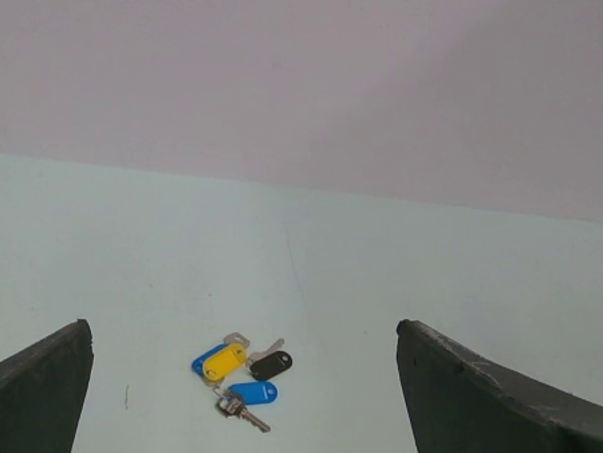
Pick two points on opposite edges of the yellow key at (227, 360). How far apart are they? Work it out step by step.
Actual size: about 4.9 cm
Endpoints: (203, 375), (245, 350)
Size in pixels = sqrt((245 - 203)^2 + (375 - 350)^2) = 49 px
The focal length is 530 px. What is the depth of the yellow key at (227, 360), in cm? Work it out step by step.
Distance from the camera = focal length * actual size / size in pixels = 530 * 4.9 / 49 = 53.0 cm
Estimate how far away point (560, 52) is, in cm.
67.1
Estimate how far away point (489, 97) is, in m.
0.704
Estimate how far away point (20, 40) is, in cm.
62.0
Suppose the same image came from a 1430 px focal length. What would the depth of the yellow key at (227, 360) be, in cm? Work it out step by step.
Distance from the camera = focal length * actual size / size in pixels = 1430 * 4.9 / 49 = 143.0 cm
